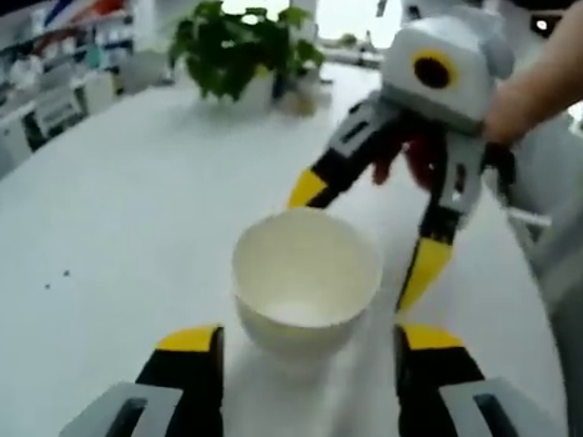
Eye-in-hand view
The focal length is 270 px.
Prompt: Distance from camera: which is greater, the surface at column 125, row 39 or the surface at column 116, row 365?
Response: The surface at column 125, row 39

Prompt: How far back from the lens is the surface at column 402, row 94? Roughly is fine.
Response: 15 cm

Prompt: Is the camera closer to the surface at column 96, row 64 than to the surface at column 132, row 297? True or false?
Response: False

